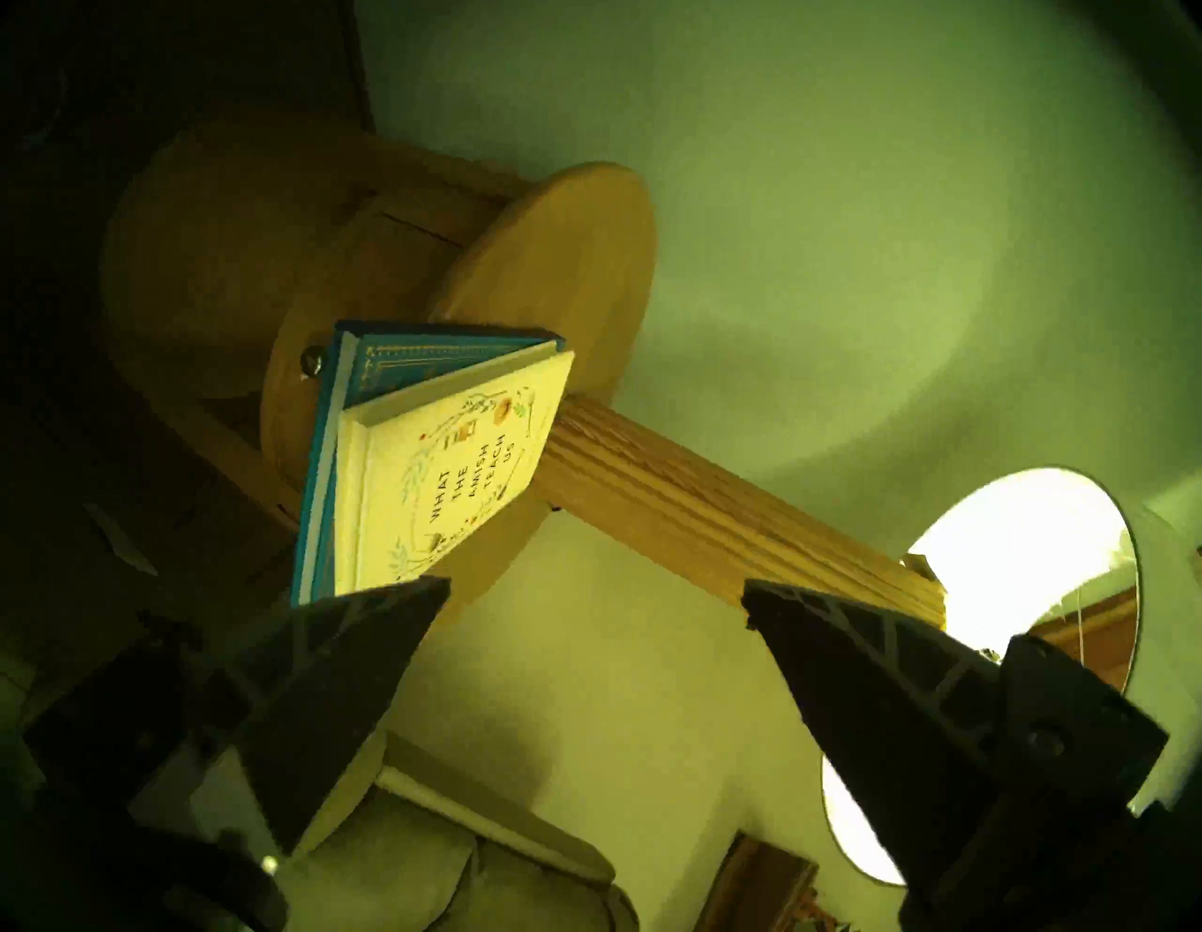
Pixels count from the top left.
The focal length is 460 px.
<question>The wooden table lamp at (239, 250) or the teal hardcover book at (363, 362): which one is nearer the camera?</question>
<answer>I'd say the teal hardcover book.</answer>
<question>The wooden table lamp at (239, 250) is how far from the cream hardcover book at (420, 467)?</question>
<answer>roughly 57.6 centimeters</answer>
